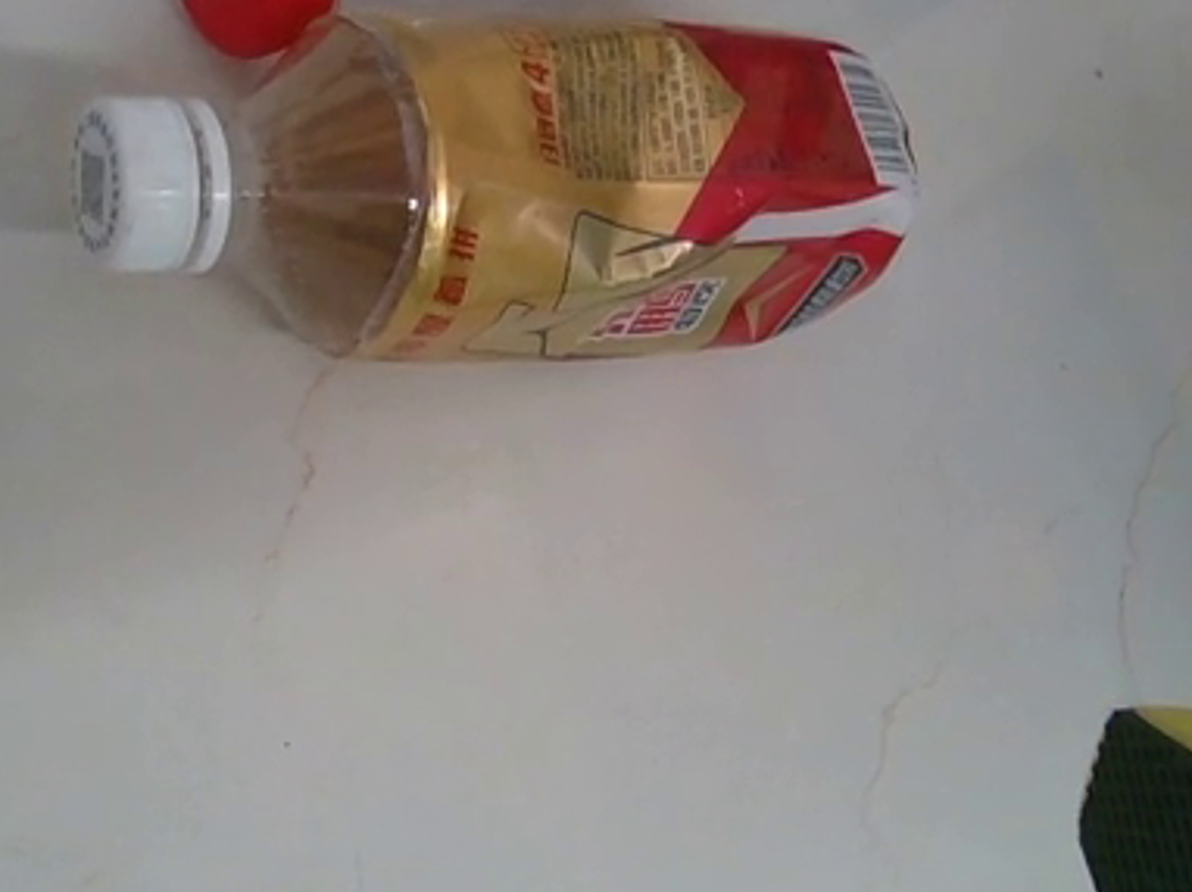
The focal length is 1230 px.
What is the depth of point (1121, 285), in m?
0.44
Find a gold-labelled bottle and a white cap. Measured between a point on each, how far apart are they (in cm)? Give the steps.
Gold-labelled bottle: pixel (441, 191), depth ~ 21.0 cm
White cap: pixel (151, 154), depth ~ 19.8 cm
Gap across the image ~ 4.7 cm
Depth gap = 21.0 - 19.8 = 1.2 cm
Distance = sqrt(gap across the image**2 + depth gap**2) = sqrt(4.7**2 + 1.2**2) = 4.9 cm
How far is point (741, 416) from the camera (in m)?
0.31
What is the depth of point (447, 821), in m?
0.23
